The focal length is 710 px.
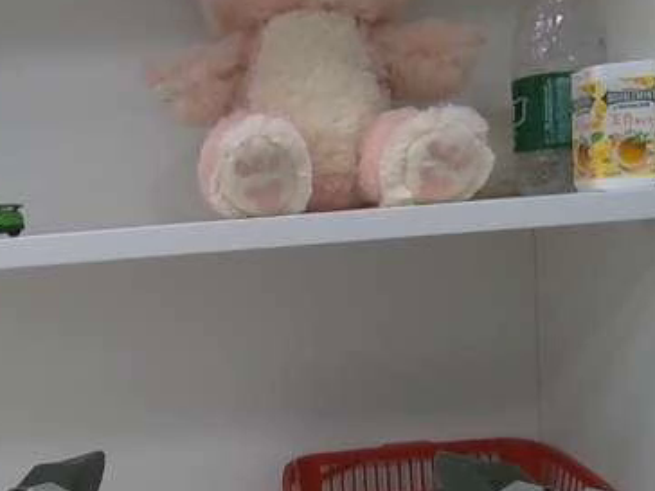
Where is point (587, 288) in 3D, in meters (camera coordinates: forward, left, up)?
(0.601, -0.207, -0.036)

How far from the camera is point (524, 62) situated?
0.550 m

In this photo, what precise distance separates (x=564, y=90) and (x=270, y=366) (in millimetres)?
339

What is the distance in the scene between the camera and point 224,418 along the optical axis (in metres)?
0.665

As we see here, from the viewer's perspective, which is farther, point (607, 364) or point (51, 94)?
point (51, 94)

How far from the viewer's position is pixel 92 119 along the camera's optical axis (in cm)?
63.6

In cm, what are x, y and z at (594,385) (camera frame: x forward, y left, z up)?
(59.3, -21.3, -11.4)

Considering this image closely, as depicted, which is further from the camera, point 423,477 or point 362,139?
point 423,477

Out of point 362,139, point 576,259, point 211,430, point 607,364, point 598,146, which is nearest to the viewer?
point 598,146

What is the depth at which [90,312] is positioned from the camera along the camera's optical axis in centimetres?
64.5

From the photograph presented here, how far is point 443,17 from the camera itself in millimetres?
670

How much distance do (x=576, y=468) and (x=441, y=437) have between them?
0.415ft

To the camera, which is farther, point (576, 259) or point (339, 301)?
point (339, 301)

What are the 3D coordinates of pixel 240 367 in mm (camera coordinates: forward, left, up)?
(665, 83, -116)

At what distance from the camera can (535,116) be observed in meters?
0.544

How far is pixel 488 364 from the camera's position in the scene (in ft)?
2.281

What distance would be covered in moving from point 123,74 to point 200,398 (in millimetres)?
308

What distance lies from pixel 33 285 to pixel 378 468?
0.372 m

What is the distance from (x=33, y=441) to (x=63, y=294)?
0.148m

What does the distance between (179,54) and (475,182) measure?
0.231 m

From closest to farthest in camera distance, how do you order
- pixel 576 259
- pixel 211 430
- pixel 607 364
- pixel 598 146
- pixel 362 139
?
pixel 598 146
pixel 362 139
pixel 607 364
pixel 576 259
pixel 211 430

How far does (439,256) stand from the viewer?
0.685m

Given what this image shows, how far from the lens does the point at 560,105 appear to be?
0.535 m
